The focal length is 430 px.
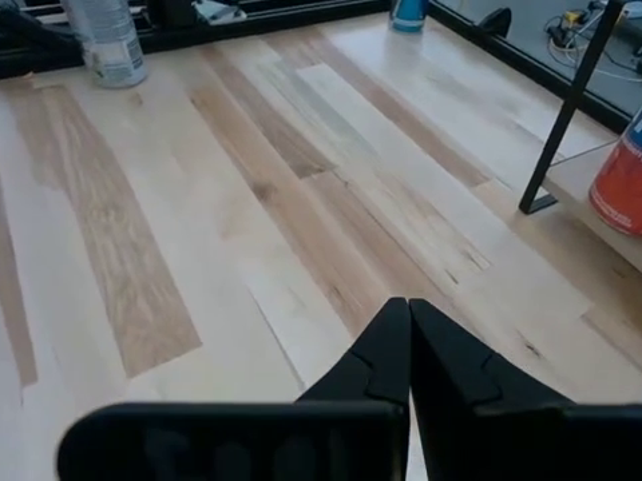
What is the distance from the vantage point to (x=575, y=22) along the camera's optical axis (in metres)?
2.73

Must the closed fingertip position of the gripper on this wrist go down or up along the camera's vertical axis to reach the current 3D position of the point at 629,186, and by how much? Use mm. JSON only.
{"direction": "up", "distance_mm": 56}

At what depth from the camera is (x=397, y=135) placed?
0.45 meters

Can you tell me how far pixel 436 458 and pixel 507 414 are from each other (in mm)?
30

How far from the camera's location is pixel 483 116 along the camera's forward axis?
18.72 inches

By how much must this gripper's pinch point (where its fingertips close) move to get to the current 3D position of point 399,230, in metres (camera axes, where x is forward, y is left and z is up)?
(0.248, -0.043, 0.027)

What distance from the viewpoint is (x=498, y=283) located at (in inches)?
12.44

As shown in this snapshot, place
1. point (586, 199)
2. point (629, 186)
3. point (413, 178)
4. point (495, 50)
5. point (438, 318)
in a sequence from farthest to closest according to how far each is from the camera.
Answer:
point (495, 50) > point (413, 178) > point (586, 199) > point (629, 186) > point (438, 318)

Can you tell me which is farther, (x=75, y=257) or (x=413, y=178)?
(x=413, y=178)

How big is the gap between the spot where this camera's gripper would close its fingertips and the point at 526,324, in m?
0.22

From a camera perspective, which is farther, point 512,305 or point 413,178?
point 413,178

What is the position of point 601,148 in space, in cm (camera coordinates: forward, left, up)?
(35.6, -24.6, 8.1)

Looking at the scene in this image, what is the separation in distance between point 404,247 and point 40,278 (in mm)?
264

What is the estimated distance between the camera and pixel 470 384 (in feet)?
0.20

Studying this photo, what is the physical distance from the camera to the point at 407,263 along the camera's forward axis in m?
0.33

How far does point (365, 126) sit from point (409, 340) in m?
0.40

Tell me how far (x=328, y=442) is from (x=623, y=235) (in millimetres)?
339

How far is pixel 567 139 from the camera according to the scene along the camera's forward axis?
44.8 centimetres

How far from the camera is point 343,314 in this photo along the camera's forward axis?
0.30 meters

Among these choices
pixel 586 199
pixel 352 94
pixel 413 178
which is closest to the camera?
pixel 586 199

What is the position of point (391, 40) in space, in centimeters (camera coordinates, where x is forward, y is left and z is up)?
(59.4, -9.8, 27.7)

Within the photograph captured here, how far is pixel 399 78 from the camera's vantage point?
0.53m

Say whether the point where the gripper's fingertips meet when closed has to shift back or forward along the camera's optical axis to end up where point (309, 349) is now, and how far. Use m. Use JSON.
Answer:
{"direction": "forward", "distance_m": 0.178}

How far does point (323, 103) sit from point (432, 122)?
0.401ft

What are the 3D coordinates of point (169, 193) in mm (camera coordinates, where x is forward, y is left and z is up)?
(385, 127, 40)

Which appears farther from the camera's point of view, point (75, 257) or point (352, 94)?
point (352, 94)

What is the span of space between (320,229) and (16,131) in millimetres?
311
